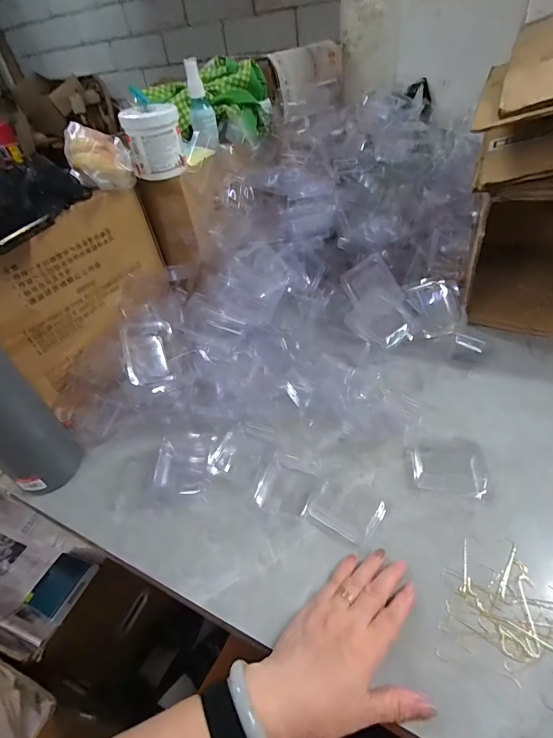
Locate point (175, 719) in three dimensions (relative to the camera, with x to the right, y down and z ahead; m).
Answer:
(-0.077, 0.265, 0.284)

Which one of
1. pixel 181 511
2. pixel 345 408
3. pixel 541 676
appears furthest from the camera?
pixel 345 408

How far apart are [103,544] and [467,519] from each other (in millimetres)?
406

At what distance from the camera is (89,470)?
513 millimetres

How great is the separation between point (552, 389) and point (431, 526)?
0.278 m

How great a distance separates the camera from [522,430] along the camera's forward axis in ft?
1.565

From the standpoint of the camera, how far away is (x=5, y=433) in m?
0.452

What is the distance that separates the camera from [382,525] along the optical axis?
40.8cm

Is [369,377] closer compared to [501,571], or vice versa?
[501,571]

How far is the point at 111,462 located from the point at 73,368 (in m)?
0.160

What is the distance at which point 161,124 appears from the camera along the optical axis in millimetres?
512

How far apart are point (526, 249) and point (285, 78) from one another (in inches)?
22.89

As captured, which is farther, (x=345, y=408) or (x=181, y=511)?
(x=345, y=408)

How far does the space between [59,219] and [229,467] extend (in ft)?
1.294

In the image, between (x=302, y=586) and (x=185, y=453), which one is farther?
(x=185, y=453)

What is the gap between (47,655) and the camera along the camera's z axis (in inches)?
26.50

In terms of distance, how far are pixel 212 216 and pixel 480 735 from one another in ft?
2.242

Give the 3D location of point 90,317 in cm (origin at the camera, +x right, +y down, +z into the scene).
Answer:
(-28.4, -7.9, 57.5)

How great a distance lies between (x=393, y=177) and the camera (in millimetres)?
703

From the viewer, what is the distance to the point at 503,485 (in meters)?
0.425

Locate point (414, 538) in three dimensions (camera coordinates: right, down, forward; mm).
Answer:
(146, 179, 396)

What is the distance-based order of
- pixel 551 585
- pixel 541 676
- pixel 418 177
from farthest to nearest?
pixel 418 177
pixel 551 585
pixel 541 676

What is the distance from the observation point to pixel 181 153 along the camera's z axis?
547 millimetres
